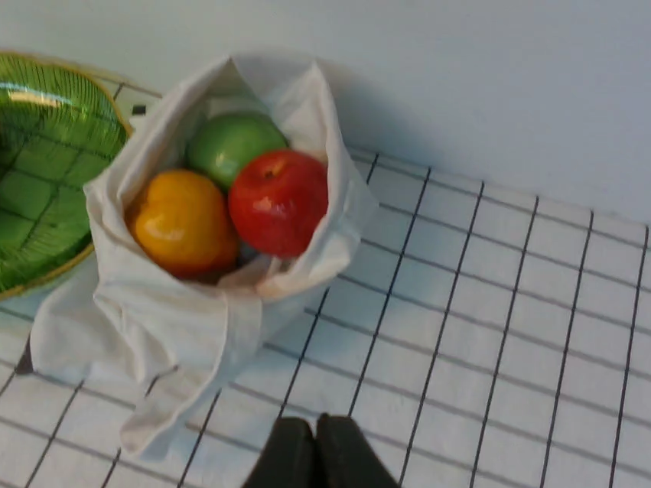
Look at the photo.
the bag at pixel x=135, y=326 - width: 0.167 metres
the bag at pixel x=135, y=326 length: 0.277 metres
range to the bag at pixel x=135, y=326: 0.510 metres
